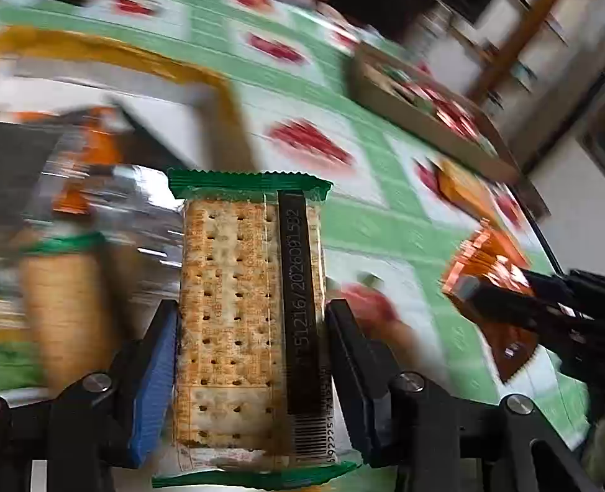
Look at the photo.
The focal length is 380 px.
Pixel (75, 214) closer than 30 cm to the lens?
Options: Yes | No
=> Yes
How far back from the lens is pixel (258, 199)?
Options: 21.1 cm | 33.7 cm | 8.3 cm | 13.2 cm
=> 13.2 cm
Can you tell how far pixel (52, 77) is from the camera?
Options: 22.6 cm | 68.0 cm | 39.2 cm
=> 22.6 cm
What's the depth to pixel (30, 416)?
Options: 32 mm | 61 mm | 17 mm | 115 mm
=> 61 mm
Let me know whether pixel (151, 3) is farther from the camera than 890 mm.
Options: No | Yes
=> No
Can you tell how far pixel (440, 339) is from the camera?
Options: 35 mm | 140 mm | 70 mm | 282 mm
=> 282 mm
